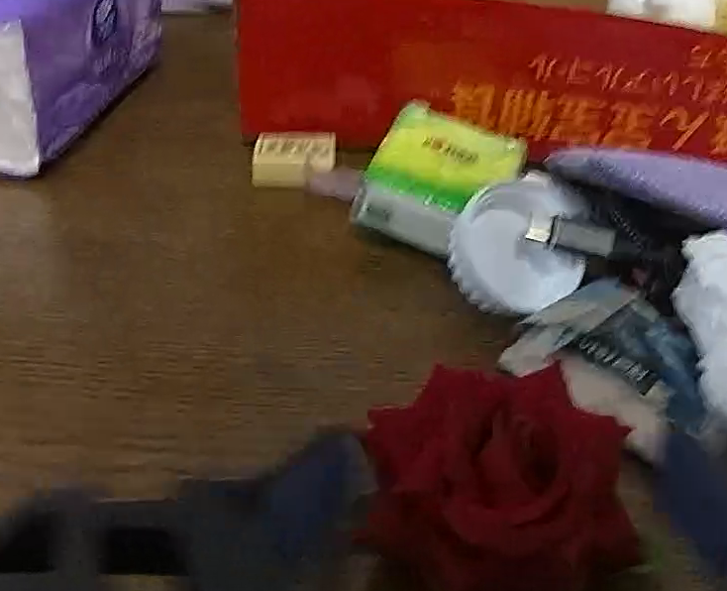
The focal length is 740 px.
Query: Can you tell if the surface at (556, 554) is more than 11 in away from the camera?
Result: No.
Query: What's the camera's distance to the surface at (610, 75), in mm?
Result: 272 mm or so.
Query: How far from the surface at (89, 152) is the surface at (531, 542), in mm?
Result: Close to 252 mm.
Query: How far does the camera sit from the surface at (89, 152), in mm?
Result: That's 303 mm.
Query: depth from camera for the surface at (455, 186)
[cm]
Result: Depth: 24.2 cm.
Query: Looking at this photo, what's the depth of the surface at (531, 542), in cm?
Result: It's 13.1 cm away.
